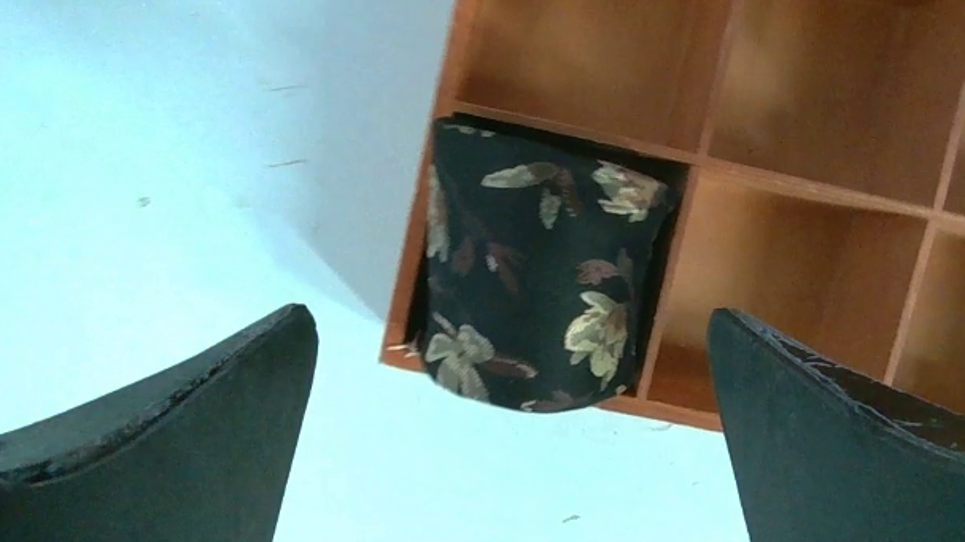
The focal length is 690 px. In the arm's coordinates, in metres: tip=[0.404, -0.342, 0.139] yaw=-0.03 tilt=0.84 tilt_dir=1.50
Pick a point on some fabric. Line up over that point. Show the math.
Fabric: pixel (547, 218)
Where the gripper would land: (501, 301)
Offset right in the image ≈ 0.012 m
Offset up in the image ≈ 0.022 m
Image right, in the arm's axes = (cos(yaw), sin(yaw)) = (cos(-0.03), sin(-0.03)) = (1.000, -0.030)
Image up, in the arm's axes = (-sin(yaw), cos(yaw)) = (0.030, 1.000)
Move = offset right × image right + offset up × image up = 0.012 × (1.000, -0.030) + 0.022 × (0.030, 1.000) = (0.013, 0.022) m
Goal = tip + move = (0.404, -0.342) + (0.013, 0.022) = (0.417, -0.320) m
Distance to move = √(0.013² + 0.022²) = 0.026 m
Already lined up (within 0.02 m)? 0.026 ≥ 0.02, so no
